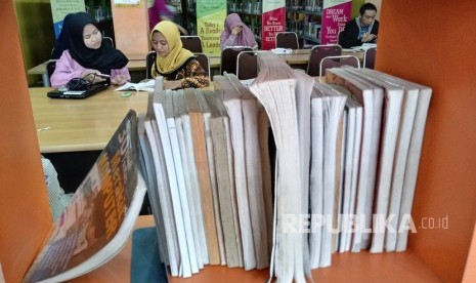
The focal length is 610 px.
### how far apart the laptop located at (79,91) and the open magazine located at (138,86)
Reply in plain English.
The straight-line distance between the laptop located at (79,91) and the open magazine located at (138,86) is 34 cm.

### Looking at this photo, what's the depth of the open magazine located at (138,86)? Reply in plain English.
The camera's distance to the open magazine located at (138,86) comes out to 346 cm.

